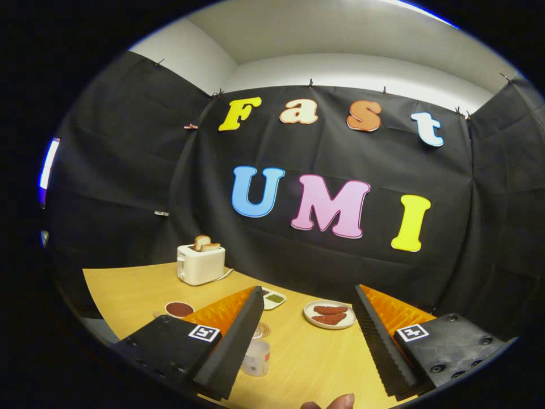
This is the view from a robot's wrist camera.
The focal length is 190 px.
**Which is nearer to us in this shot, the green sauce dish at pixel <275, 298> or the small round disc at pixel <264, 330>? Use a full sentence.**
For the green sauce dish at pixel <275, 298> versus the small round disc at pixel <264, 330>, closer to the camera is the small round disc.

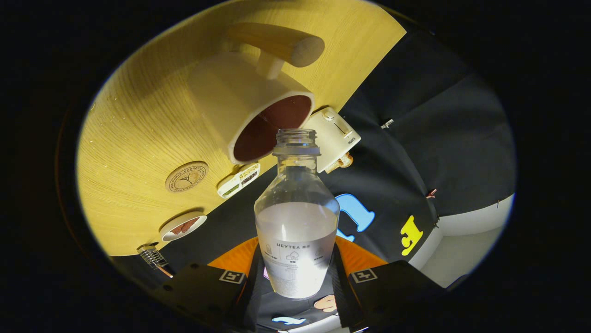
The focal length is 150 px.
**Which is nearer to us in this shot, the round wooden coaster at pixel <186, 176> or the small rectangular tray at pixel <238, 180>? Use a full sentence.**
For the round wooden coaster at pixel <186, 176> versus the small rectangular tray at pixel <238, 180>, closer to the camera is the round wooden coaster.

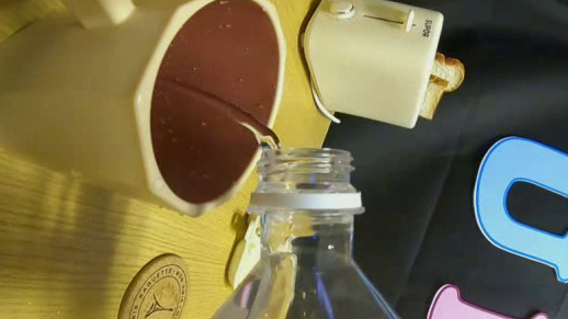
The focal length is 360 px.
**Which is nearer to us in this shot, the cream toaster at pixel <373, 59> or the cream cup at pixel <127, 98>? Use a full sentence.**
For the cream toaster at pixel <373, 59> versus the cream cup at pixel <127, 98>, closer to the camera is the cream cup.

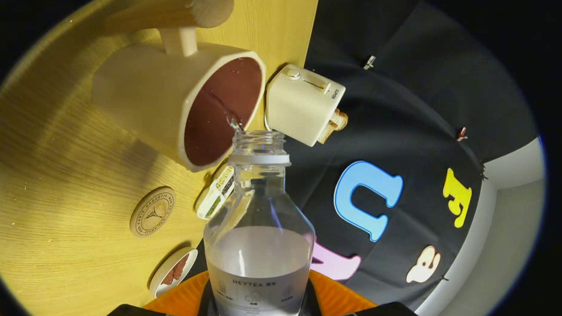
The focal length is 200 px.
**Which is nearer to us in this shot, the spot at <336, 131> or the spot at <281, 120>? Use a full sentence.**
For the spot at <336, 131> versus the spot at <281, 120>, closer to the camera is the spot at <281, 120>.

